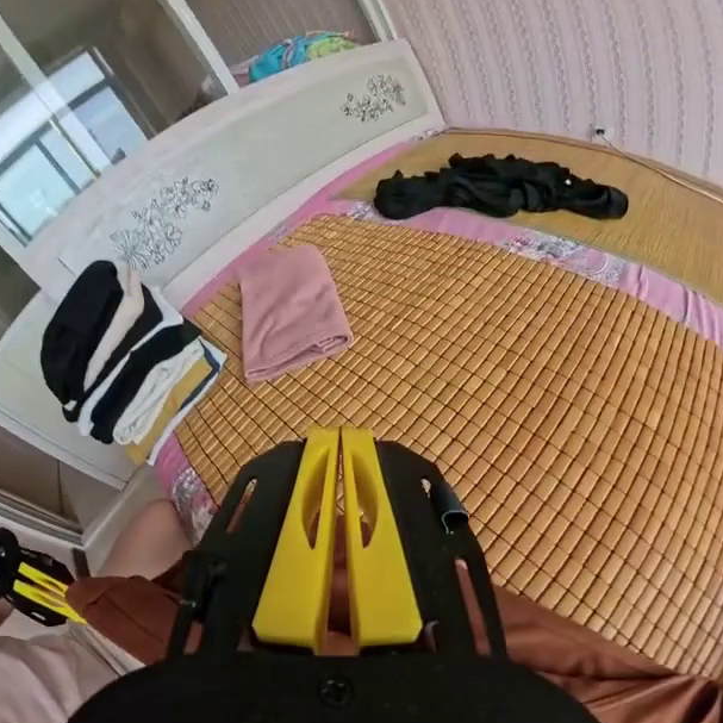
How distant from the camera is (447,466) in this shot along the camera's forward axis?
0.427 meters

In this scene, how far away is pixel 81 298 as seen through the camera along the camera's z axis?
443 mm

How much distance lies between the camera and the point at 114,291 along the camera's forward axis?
1.464 ft

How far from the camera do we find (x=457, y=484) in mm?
407

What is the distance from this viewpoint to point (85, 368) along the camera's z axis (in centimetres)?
45.1
